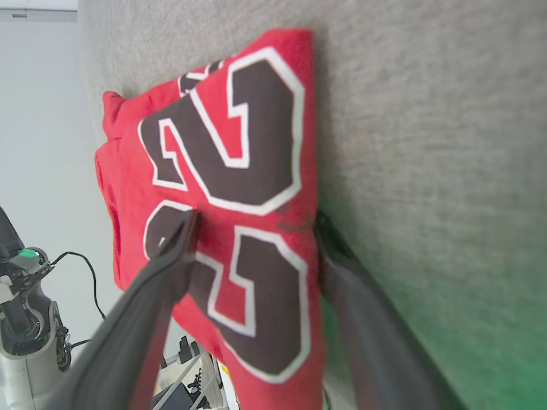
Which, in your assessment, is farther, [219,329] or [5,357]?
[5,357]

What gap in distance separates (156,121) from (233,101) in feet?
0.174

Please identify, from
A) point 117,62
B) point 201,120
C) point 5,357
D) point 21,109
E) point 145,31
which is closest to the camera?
point 201,120

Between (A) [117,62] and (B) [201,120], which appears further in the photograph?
(A) [117,62]

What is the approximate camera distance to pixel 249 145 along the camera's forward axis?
7.5 centimetres

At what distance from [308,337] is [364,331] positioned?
0.018 meters

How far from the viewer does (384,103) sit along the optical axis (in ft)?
0.206

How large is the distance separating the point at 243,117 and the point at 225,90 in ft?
0.034

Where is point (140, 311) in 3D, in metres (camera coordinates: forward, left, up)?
(0.065, 0.032, -0.026)

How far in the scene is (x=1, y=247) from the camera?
0.268 meters

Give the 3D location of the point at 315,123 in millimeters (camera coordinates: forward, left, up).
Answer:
(79, -12, 23)

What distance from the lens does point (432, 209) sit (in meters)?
0.064

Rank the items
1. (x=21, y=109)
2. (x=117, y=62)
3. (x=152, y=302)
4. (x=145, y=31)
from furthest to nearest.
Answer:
(x=21, y=109)
(x=117, y=62)
(x=145, y=31)
(x=152, y=302)

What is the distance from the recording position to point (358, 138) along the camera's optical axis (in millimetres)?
71

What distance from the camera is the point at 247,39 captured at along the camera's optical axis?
87mm

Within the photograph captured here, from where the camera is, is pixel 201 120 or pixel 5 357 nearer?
pixel 201 120

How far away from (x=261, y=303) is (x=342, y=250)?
27mm

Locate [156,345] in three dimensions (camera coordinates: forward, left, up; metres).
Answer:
(0.067, 0.029, -0.035)

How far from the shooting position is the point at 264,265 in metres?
0.078

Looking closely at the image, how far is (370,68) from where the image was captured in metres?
0.062

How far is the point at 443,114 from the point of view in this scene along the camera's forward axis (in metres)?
0.056

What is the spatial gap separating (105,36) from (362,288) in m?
0.269

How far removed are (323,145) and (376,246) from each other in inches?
1.24
